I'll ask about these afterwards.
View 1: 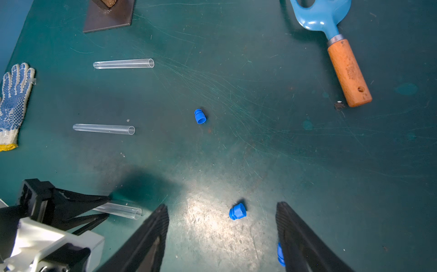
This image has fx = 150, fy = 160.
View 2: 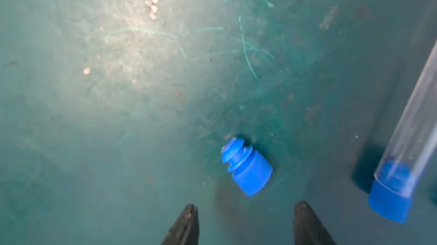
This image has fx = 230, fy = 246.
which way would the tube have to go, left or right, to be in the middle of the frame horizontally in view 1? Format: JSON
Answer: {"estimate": "right"}
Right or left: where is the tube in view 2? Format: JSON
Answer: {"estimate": "right"}
